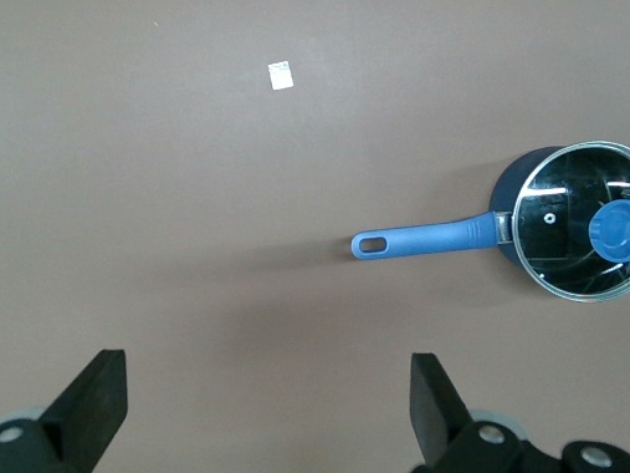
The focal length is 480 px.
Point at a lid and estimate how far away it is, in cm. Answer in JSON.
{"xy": [590, 218], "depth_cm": 49.8}
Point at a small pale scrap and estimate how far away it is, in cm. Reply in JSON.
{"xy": [281, 80], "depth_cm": 57.8}
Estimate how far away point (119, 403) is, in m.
0.147
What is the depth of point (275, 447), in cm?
61.1
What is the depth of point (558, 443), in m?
0.611
